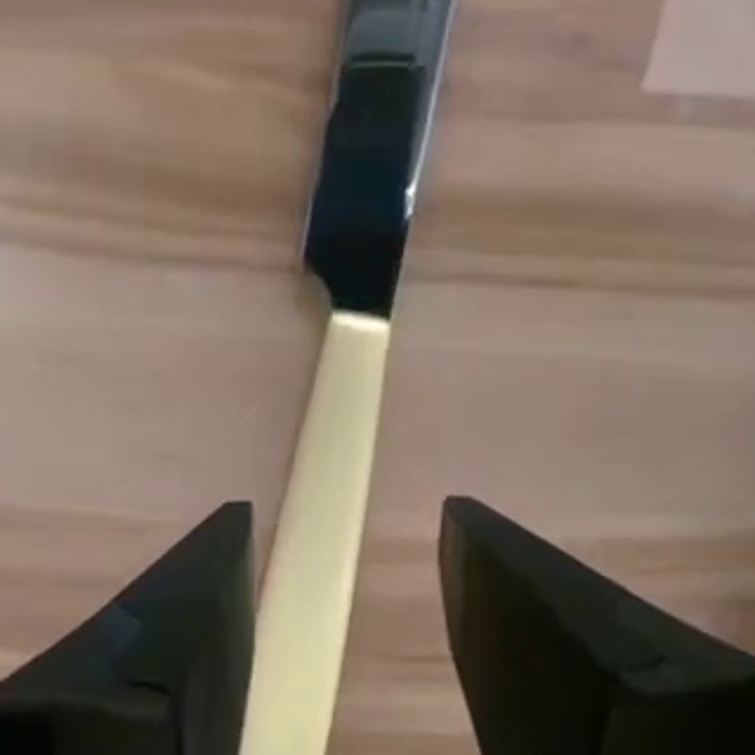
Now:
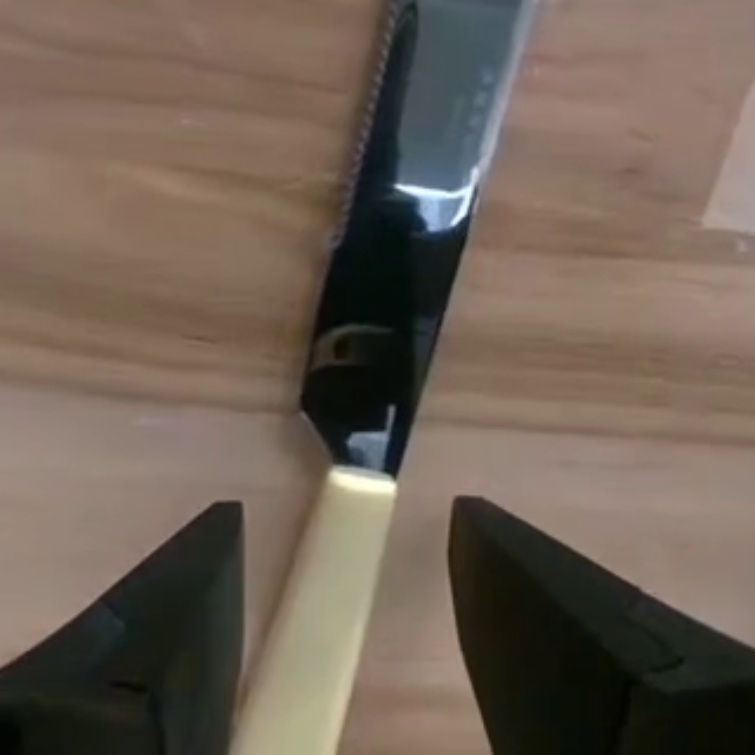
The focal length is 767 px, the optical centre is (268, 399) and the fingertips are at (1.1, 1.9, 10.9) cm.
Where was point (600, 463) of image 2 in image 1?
[573, 314]
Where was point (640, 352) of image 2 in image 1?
[599, 209]
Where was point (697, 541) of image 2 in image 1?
[673, 388]
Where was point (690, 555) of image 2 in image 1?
[668, 403]
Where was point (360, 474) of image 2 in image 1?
[357, 317]
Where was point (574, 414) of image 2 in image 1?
[545, 267]
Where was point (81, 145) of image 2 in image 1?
[120, 45]
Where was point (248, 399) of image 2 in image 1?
[261, 259]
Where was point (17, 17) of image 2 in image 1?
out of view
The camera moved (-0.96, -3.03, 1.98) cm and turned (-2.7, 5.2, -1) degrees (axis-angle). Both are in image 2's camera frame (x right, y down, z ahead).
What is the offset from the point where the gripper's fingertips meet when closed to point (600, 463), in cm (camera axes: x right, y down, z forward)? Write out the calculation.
Match in image 1: (573, 314)
Lens distortion: small
Corrected for the turn = (573, 314) rotated by (2.7, -5.2, 1) degrees = (498, 285)
Shift in y = 285 - 463 = -178 px
Pixels from centre = 285 - 399 = -114 px
Depth = (focal length × move down - pixels from centre × move ahead) / shift = (767 × (-3.03) - (-114) × 1.98) / (-178) = (-2324.01 - (-225.72)) / (-178) = -2098.29 / (-178) = 11.8 cm
Right of the camera = (x - centre x) × depth / focal length = (600 - 268) × 11.8 / 767 = 5.1 cm
Down from the camera = (y - centre y) × depth / focal length = (463 - 399) × 11.8 / 767 = 1.0 cm
From the fingertips = (right, down, depth) - fingertips = (5.1, 1.0, 11.8) - (1.1, 1.9, 10.9) = (4.0, -0.9, 0.9) cm
If I closed now, would that point be between the fingertips? maybe
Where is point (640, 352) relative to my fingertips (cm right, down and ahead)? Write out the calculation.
Match in image 1: (599, 209)
Lens distortion: small
Corrected for the turn = (599, 209) rotated by (2.7, -5.2, 1) degrees = (526, 183)
Shift in y = 183 - 352 = -169 px
Pixels from centre = 183 - 399 = -216 px
Depth = (focal length × move down - pixels from centre × move ahead) / shift = (767 × (-3.03) - (-216) × 1.98) / (-169) = (-2324.01 - (-427.68)) / (-169) = -1896.33 / (-169) = 11.2 cm
Right of the camera = (x - centre x) × depth / focal length = (640 - 268) × 11.2 / 767 = 5.4 cm
Down from the camera = (y - centre y) × depth / focal length = (352 - 399) × 11.2 / 767 = -0.7 cm
From the fingertips = (right, down, depth) - fingertips = (5.4, -0.7, 11.2) - (1.1, 1.9, 10.9) = (4.3, -2.6, 0.3) cm
If I closed now, would that point be between the fingertips? no
